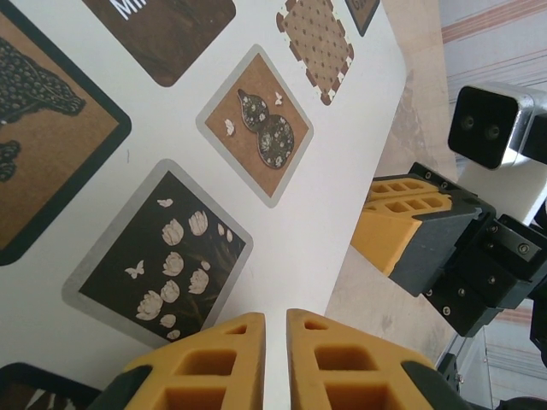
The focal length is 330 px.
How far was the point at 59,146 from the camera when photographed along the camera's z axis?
0.065 meters

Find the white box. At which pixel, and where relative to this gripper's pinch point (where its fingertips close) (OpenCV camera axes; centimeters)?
[342,128], offset (3.0, -6.6, 4.8)

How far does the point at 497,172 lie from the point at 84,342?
0.726 feet

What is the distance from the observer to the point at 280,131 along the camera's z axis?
11.3 cm

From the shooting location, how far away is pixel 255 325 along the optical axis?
8.1 centimetres

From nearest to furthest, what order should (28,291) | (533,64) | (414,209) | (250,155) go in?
(28,291)
(250,155)
(414,209)
(533,64)

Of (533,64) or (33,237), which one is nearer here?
(33,237)

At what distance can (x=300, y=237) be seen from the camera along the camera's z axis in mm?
119

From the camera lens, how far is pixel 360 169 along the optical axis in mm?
152

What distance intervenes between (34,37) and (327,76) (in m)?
0.101

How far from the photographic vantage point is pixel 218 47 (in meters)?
0.095

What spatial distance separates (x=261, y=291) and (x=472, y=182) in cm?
17.2

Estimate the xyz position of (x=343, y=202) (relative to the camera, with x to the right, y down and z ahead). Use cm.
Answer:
(3.1, 0.0, 14.1)

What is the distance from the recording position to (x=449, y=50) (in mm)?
590

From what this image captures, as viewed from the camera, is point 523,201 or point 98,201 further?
point 523,201

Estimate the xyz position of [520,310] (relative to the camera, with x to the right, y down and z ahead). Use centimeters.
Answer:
(46.2, 19.8, 60.7)

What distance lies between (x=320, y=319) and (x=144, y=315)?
42 mm

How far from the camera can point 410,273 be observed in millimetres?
185
